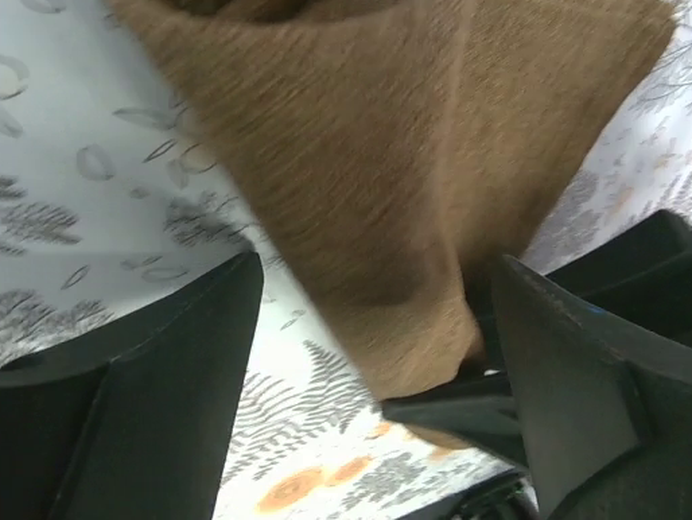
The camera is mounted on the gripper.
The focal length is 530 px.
the brown cloth napkin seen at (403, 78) distance from fingertips = 6.9 cm
